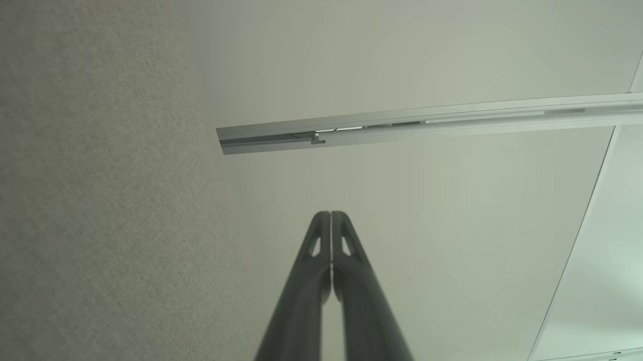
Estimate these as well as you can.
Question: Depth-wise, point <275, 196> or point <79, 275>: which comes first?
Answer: point <79, 275>

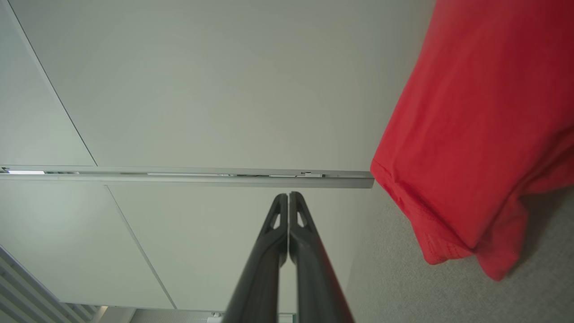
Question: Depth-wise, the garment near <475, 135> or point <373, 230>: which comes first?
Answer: garment near <475, 135>

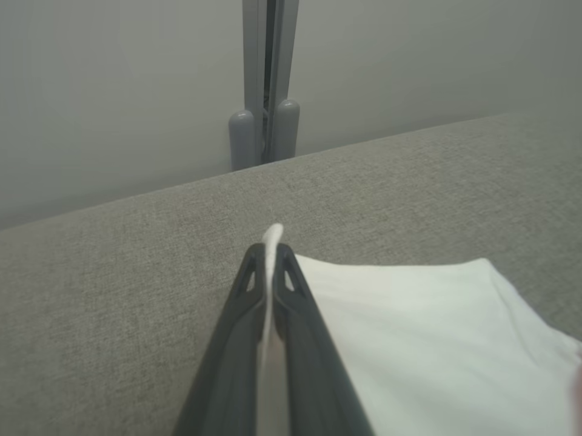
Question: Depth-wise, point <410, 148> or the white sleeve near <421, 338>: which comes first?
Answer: white sleeve near <421, 338>

